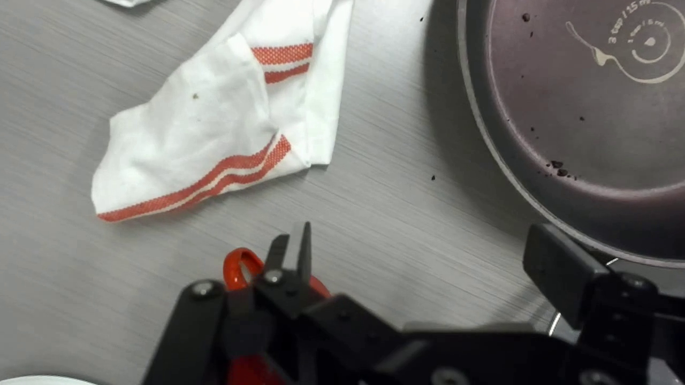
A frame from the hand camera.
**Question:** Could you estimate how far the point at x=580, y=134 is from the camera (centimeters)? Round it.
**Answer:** 30 centimeters

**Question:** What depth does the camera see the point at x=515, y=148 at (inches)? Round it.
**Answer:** 11 inches

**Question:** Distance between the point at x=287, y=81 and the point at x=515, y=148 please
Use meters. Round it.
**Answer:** 0.17 meters

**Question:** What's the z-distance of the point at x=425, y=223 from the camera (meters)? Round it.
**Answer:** 0.31 meters

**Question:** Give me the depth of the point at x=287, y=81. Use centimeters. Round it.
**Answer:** 25 centimeters

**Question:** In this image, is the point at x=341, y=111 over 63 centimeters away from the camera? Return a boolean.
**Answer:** False

